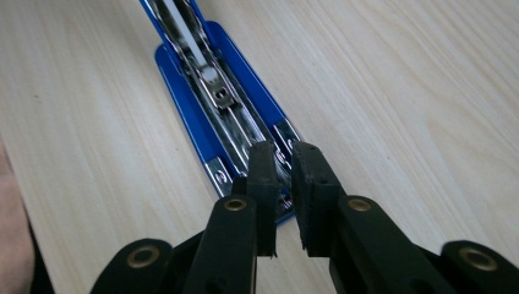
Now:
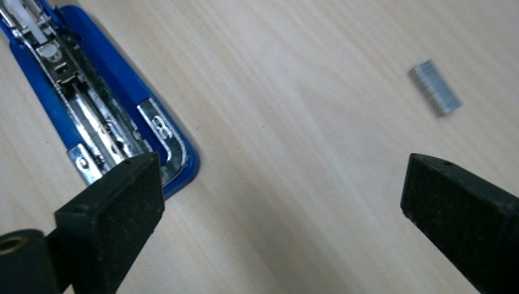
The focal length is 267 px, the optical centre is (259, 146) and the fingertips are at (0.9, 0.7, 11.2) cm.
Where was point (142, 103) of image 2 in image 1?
[279, 124]
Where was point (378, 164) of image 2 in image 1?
[512, 212]
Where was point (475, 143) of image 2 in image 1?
out of view
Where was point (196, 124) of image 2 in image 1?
[321, 147]
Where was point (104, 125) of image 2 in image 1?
[245, 144]
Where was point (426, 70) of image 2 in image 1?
out of view
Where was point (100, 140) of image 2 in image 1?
[240, 157]
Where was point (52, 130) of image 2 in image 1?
[182, 138]
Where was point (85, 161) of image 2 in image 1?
[222, 174]
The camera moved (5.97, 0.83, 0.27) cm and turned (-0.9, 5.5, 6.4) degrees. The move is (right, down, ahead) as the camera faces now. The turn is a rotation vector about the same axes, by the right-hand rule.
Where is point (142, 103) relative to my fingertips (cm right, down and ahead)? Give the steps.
Match in image 1: (279, 124)
Lens distortion: small
Without the rotation = (279, 124) rotated by (0.9, -5.5, -6.4) degrees = (251, 119)
Disparity in x = 251 − 142 = 109 px
Pixels from centre = 251 − 259 = -8 px
Depth = (focal length × move right − pixels from centre × move ahead) ÷ disparity = (267 × 5.97 − (-8) × 0.27) ÷ 109 = (1593.99 − (-2.16)) ÷ 109 = 1596.15 ÷ 109 = 14.6 cm
Right of the camera = (x − centre x) × depth ÷ focal length = (142 − 259) × 14.6 ÷ 267 = -6.4 cm
Down from the camera = (y − centre y) × depth ÷ focal length = (103 − 146) × 14.6 ÷ 267 = -2.4 cm
From the fingertips = (right, down, depth) − fingertips = (-6.4, -2.4, 14.6) − (0.9, 0.7, 11.2) = (-7.3, -3.1, 3.4) cm
Between the fingers? no
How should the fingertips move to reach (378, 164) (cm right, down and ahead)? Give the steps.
Match in image 1: (512, 212)
Lens distortion: small
Without the rotation = (512, 212) rotated by (0.9, -5.5, -6.4) degrees = (472, 178)
Disparity in x = 472 − 378 = 94 px
Pixels from centre = 472 − 259 = 213 px
Depth = (focal length × move right − pixels from centre × move ahead) ÷ disparity = (267 × 5.97 − 213 × 0.27) ÷ 94 = (1593.99 − 57.51) ÷ 94 = 1536.48 ÷ 94 = 16.3 cm
Right of the camera = (x − centre x) × depth ÷ focal length = (378 − 259) × 16.3 ÷ 267 = 7.3 cm
Down from the camera = (y − centre y) × depth ÷ focal length = (164 − 146) × 16.3 ÷ 267 = 1.1 cm
From the fingertips = (right, down, depth) − fingertips = (7.3, 1.1, 16.3) − (0.9, 0.7, 11.2) = (6.4, 0.4, 5.1) cm
Between the fingers? no
